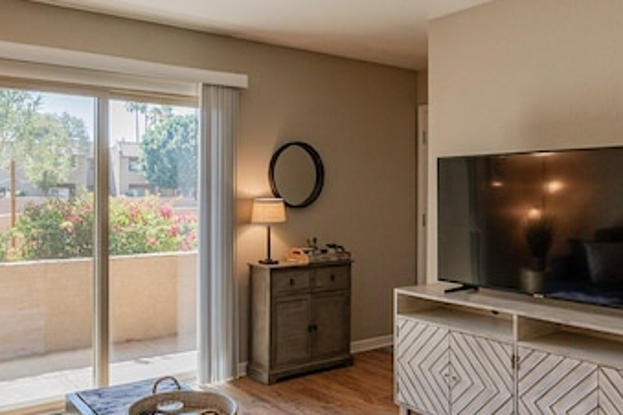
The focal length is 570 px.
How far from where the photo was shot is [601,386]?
2.59 meters

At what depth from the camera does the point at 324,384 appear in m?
4.12

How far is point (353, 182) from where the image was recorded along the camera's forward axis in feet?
16.4

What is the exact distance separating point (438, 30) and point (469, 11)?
247 millimetres

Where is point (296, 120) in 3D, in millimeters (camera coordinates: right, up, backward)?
(-128, 711, -4616)

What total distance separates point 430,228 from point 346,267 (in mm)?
793

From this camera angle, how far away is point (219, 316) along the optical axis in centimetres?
411

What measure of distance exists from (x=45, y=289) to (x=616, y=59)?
11.5 ft

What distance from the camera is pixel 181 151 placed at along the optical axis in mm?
4064

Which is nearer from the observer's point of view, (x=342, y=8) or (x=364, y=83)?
(x=342, y=8)

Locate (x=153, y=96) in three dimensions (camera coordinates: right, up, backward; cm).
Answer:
(-111, 78, -390)

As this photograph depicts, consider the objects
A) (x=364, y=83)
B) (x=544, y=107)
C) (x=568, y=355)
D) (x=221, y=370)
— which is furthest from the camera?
(x=364, y=83)

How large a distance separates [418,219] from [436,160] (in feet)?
6.04

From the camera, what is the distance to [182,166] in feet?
13.4

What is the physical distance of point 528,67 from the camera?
3406 mm

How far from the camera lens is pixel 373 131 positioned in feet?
16.8

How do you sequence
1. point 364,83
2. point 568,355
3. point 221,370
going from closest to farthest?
point 568,355, point 221,370, point 364,83

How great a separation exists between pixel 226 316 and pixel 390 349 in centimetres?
167

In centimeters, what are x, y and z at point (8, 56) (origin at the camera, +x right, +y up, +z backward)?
(-177, 88, -319)

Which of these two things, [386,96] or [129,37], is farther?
[386,96]

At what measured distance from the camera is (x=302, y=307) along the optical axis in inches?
168

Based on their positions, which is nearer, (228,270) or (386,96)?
(228,270)

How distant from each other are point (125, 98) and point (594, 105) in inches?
112
